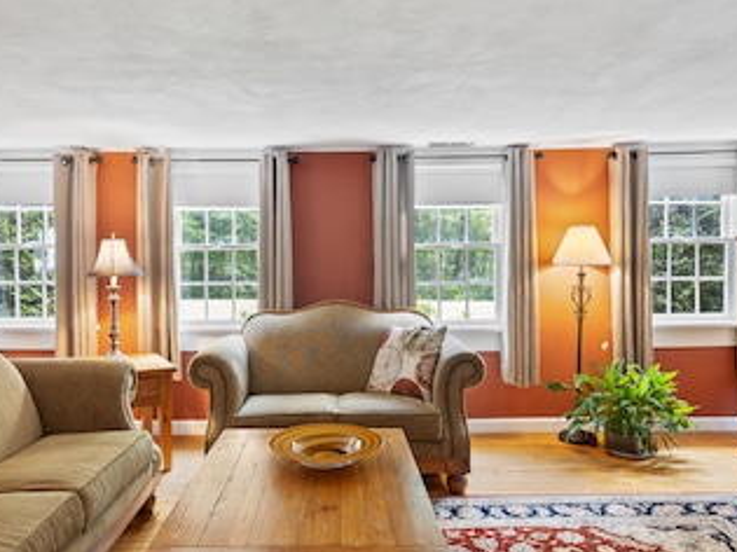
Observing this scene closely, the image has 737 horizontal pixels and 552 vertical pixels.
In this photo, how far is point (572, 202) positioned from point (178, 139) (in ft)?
10.1

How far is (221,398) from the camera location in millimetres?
3613

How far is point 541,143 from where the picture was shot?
189 inches

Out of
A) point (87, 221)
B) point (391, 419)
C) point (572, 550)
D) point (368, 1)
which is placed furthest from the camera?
point (87, 221)

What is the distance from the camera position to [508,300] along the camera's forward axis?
4848 mm

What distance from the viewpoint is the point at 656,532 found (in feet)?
10.4

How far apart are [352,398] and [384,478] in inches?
58.9

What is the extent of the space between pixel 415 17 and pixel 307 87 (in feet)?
3.21

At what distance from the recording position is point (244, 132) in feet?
13.4

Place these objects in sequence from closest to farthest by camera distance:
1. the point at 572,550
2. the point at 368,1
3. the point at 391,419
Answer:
1. the point at 368,1
2. the point at 572,550
3. the point at 391,419

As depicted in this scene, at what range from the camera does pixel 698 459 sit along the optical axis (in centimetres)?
437

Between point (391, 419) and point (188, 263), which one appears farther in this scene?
point (188, 263)

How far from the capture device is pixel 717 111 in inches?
153

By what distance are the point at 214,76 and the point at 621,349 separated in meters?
3.67

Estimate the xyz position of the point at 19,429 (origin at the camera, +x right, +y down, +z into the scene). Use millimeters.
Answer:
(-1669, 729, 2800)

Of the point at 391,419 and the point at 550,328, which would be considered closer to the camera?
the point at 391,419

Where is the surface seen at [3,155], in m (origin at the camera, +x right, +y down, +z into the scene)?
(-2.96, -0.98, 4.71)

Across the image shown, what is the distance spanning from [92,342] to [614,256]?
412cm

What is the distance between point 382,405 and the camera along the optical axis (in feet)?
12.1

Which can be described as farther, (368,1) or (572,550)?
(572,550)

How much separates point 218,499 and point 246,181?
3129mm

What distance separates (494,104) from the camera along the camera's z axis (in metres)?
3.52

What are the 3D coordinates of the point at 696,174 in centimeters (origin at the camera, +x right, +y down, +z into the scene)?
(257, -81, 507)
